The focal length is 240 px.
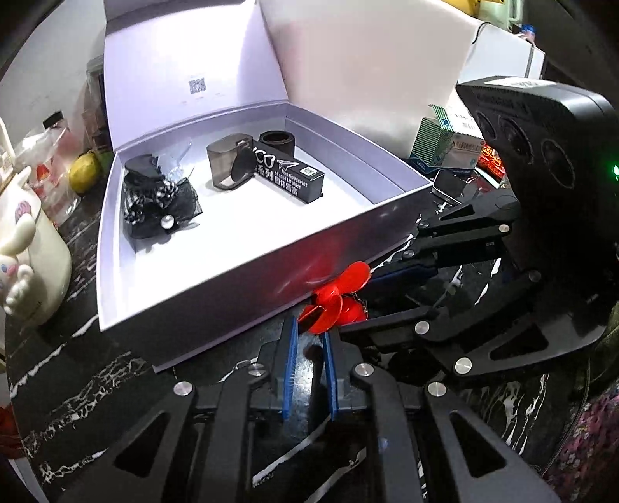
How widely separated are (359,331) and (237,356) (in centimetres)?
7.1

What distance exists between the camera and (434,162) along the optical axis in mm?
270

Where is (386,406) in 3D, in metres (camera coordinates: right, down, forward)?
(0.022, 0.044, 0.056)

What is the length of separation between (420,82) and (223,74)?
23.7 centimetres

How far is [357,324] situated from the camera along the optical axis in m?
0.113

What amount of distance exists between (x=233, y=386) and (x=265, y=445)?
0.064 metres

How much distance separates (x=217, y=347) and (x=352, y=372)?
89 mm

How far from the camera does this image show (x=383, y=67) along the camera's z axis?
0.209 m

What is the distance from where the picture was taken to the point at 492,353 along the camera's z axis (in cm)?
6.6

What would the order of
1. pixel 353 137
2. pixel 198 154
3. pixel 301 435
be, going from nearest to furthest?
pixel 301 435
pixel 353 137
pixel 198 154

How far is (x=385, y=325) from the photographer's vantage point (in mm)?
106

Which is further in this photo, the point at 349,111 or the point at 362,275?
the point at 349,111

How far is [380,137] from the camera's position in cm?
27.6

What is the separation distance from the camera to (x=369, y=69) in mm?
213

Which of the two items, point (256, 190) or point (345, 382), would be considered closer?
point (345, 382)

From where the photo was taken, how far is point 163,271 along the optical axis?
15.4 cm

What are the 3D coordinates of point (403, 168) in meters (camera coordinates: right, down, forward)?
(0.076, -0.068, 0.173)

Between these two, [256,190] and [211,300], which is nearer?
[211,300]

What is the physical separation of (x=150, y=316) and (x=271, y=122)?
0.901ft

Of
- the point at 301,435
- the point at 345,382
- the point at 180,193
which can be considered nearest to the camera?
the point at 345,382

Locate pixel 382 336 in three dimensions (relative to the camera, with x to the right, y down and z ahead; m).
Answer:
(0.035, 0.041, 0.106)

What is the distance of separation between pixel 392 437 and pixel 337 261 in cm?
10.9

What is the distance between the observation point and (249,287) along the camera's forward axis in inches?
4.34
